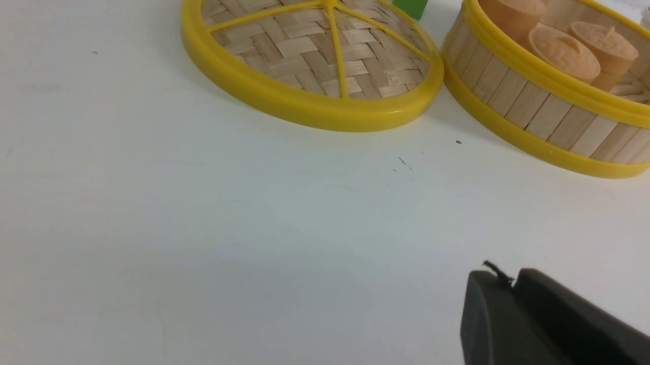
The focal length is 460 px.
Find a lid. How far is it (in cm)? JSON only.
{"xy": [554, 46], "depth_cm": 37.2}
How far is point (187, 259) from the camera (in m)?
0.227
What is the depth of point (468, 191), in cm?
31.9
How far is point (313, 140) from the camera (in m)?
0.317
